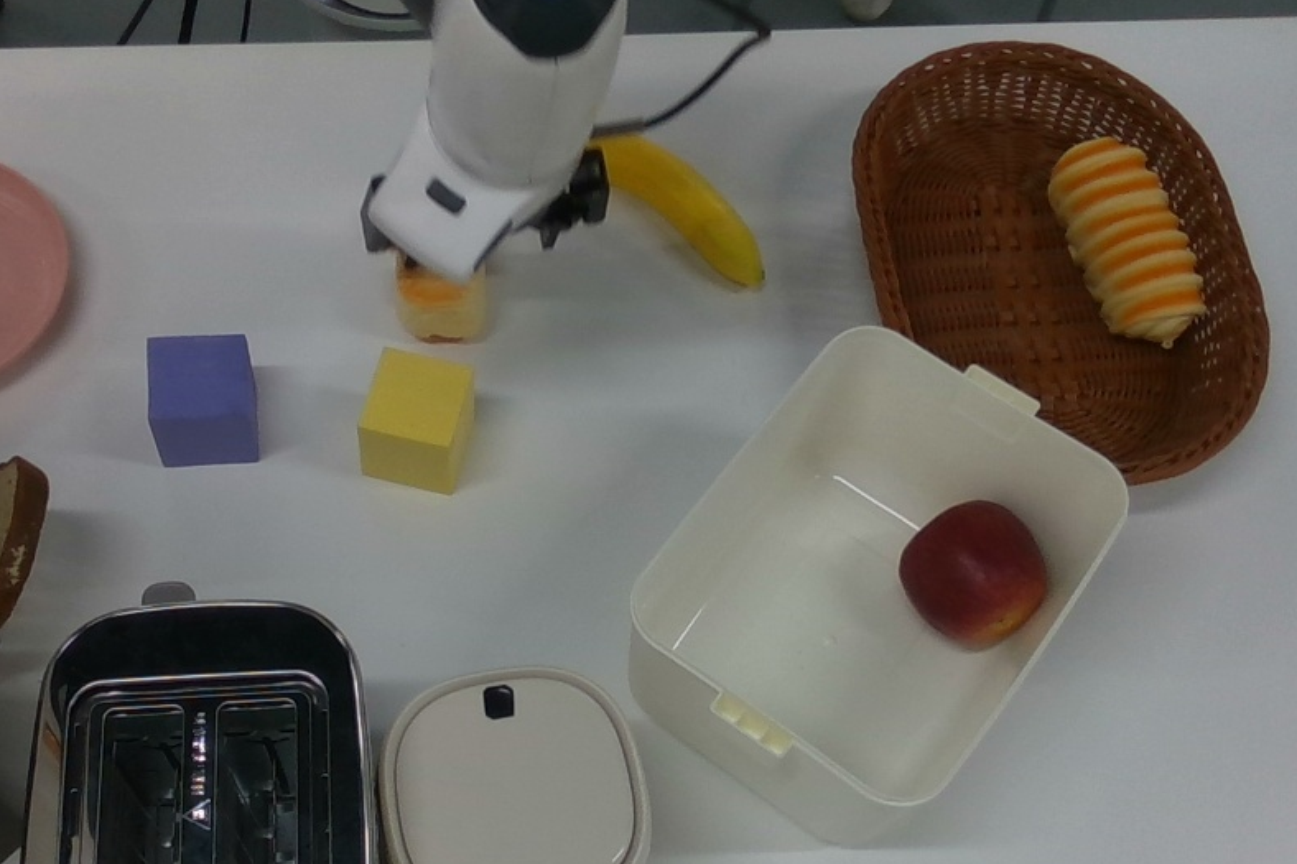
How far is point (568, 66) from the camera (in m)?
0.646
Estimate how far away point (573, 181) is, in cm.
87.9
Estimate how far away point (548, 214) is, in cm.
91.0
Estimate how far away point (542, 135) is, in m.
0.701
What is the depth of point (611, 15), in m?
0.639
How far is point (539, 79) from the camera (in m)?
0.650
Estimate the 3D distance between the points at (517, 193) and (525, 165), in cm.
2.3
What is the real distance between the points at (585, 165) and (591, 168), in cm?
0.5
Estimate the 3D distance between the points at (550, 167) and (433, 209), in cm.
6.5
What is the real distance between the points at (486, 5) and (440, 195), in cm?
14.2
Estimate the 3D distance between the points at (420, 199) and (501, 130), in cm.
7.9
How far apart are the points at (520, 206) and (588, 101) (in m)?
0.089
